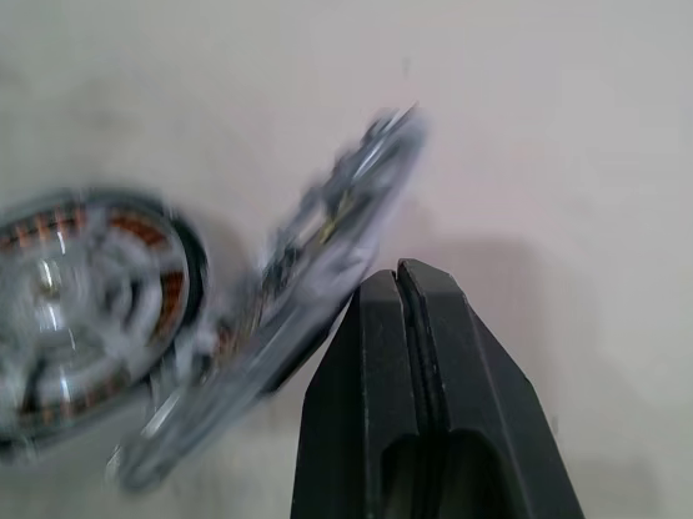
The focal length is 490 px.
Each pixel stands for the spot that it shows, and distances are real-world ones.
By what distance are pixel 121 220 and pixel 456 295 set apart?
0.433 feet

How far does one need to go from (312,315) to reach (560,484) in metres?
0.04

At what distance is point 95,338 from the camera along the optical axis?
15.0cm

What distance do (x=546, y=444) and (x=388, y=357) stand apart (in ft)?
0.07

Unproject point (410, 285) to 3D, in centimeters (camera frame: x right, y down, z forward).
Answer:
(1.0, 0.4, 8.1)

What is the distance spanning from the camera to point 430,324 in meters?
0.07

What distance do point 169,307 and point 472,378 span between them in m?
0.11

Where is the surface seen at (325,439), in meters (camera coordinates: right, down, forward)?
(-0.003, 0.022, 0.060)

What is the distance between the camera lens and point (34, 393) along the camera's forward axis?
0.14 m

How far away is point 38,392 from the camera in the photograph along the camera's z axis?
141 millimetres

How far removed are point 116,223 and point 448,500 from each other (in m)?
0.15

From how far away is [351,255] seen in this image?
0.294 feet

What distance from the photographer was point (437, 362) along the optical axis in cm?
6.5

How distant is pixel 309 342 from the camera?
83mm

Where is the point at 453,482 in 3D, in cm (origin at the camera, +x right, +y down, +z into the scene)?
(1.3, 2.7, 6.1)

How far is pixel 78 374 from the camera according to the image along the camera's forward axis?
14.3 centimetres

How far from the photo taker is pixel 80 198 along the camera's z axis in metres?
0.17
